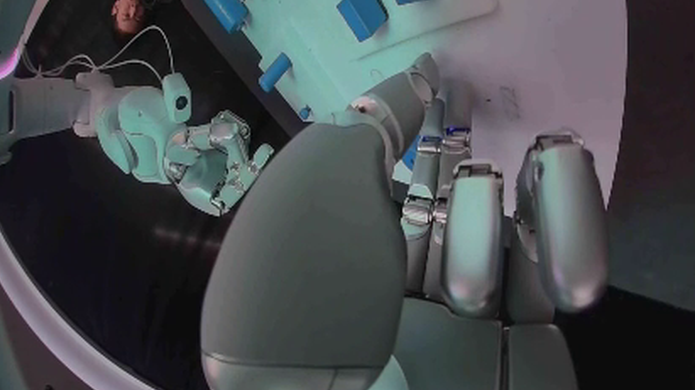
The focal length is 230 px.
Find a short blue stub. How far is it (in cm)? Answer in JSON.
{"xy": [362, 10], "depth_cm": 11.2}
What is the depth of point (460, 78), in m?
0.131
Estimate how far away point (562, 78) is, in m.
0.085
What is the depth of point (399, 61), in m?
0.157
